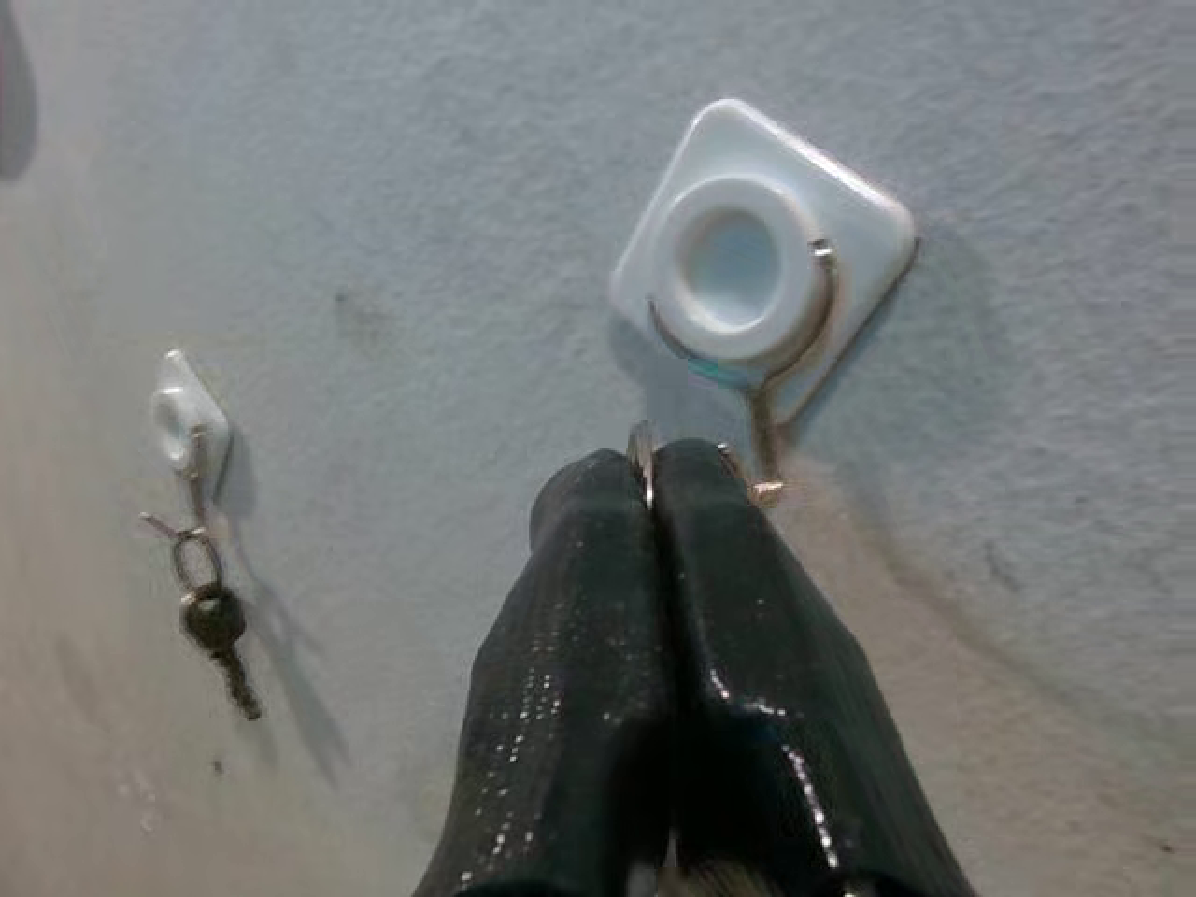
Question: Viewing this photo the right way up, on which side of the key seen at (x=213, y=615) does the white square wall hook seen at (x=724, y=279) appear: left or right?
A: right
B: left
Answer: A

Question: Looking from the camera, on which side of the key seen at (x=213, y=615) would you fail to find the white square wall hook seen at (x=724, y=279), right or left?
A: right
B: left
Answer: B

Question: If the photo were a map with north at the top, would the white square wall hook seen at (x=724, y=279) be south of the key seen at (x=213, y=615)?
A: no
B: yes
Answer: A

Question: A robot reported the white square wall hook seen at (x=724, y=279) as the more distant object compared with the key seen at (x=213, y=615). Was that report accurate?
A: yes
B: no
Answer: B

